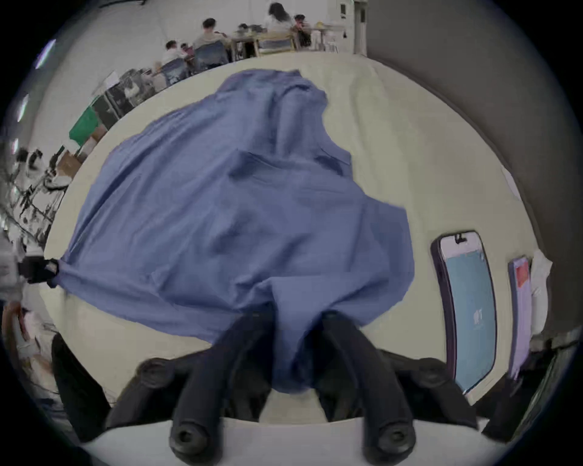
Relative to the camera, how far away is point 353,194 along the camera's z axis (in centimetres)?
19.8

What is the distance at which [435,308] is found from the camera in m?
0.101

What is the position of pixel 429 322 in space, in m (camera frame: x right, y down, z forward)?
(0.111, 0.071, 0.097)

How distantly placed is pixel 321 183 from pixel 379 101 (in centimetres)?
24.4

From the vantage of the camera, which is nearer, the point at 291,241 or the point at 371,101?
the point at 291,241

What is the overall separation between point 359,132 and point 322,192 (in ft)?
0.339

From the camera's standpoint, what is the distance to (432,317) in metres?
0.098

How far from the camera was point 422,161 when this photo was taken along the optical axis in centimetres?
16.9

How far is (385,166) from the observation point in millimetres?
167

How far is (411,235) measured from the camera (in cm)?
14.5

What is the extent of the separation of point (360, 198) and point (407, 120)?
19.5cm

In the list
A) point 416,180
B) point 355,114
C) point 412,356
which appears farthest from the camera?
point 355,114

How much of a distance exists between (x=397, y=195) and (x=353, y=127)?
122 millimetres

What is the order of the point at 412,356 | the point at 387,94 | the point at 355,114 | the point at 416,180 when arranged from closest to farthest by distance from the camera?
the point at 412,356
the point at 416,180
the point at 355,114
the point at 387,94

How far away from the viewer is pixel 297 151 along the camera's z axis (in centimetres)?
23.9

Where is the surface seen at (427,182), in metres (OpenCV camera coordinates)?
(0.158, -0.059, 0.154)

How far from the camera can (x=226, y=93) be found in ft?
0.874

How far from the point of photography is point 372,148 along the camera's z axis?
0.593 ft

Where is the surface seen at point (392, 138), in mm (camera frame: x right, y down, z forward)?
(140, -131, 189)

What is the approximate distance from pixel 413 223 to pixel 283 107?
30.0 cm

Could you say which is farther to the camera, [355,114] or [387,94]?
[387,94]
